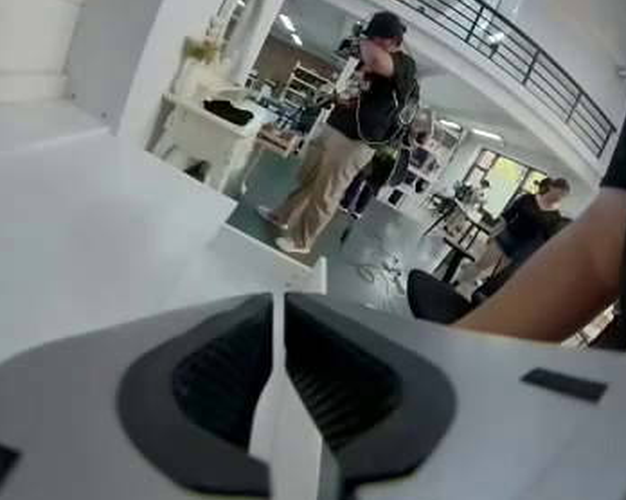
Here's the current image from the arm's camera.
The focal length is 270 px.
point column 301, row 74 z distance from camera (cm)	428.2
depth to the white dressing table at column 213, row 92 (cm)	112.5
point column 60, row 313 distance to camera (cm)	23.7
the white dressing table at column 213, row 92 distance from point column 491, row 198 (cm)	597.9
